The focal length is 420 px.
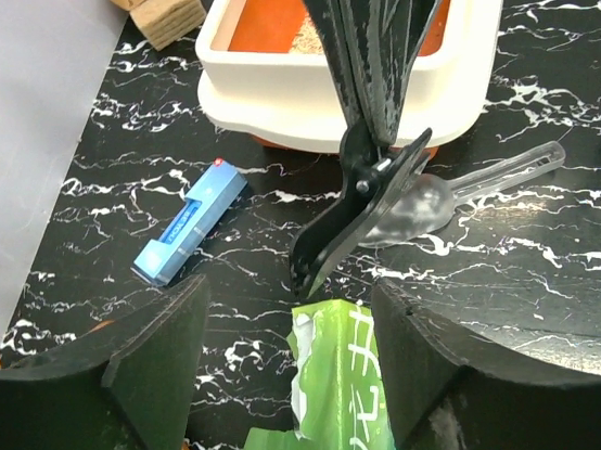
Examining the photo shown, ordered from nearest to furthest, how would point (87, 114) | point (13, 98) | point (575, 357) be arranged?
point (575, 357) < point (13, 98) < point (87, 114)

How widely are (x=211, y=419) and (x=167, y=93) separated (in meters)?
0.455

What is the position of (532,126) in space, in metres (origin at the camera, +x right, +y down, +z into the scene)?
(0.255, -0.109, 0.469)

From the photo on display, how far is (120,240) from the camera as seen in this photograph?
1.777 feet

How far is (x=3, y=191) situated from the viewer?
521 millimetres

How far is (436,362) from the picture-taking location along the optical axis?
0.083 metres

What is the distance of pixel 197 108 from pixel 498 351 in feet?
1.890

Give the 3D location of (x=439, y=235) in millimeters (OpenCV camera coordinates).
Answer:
(146, 11, 445)

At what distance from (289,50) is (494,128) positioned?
0.955 ft

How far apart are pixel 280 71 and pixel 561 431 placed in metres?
0.366

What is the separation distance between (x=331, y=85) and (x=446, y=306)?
0.237 meters

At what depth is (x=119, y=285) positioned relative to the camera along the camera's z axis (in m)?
0.515

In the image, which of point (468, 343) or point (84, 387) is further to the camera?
point (468, 343)

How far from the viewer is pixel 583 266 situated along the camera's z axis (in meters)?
0.401

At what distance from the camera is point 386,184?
142 millimetres

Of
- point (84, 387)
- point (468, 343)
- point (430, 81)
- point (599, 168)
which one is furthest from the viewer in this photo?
point (599, 168)

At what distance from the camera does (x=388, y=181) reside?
14.3 cm

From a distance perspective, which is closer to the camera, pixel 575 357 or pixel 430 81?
pixel 430 81

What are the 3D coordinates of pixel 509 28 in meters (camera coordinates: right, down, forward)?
(0.258, -0.243, 0.527)

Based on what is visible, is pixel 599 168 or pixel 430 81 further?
pixel 599 168

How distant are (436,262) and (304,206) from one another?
0.161 meters

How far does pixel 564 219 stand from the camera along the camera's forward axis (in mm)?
422

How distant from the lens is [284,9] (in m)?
0.570
